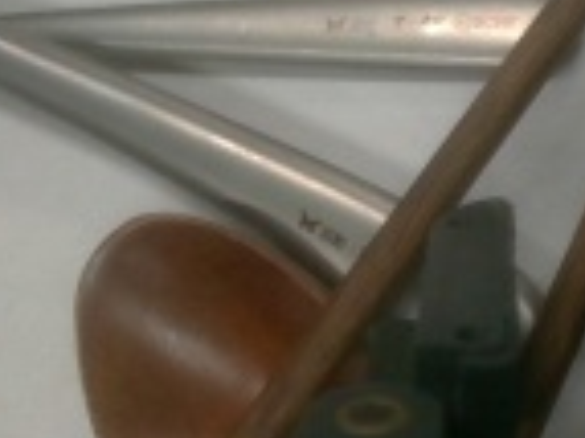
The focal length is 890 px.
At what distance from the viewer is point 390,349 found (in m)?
0.088

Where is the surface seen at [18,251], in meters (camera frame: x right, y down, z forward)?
(-0.046, 0.006, 0.166)

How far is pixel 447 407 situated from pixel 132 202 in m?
0.094

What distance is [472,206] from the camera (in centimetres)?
9.3

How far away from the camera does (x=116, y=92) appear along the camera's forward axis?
0.148 metres

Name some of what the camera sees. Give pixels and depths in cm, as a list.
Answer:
- knife (26, 59): 15.7 cm
- wooden spoon (177, 349): 12.3 cm
- brown chopsticks (558, 18): 9.3 cm

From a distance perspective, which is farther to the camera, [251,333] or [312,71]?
[312,71]

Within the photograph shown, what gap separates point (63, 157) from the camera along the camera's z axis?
0.164m

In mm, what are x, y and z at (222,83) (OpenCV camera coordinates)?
(-11, -22, 150)

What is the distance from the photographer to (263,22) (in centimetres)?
14.4

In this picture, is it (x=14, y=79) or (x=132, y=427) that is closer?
(x=132, y=427)

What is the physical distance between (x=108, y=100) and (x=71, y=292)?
3.3 cm

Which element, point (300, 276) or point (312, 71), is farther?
point (312, 71)

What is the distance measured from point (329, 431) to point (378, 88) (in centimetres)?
7.7

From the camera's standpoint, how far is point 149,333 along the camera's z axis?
4.92 inches

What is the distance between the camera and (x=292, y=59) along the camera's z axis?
0.142 meters

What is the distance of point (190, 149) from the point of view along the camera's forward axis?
0.141 m
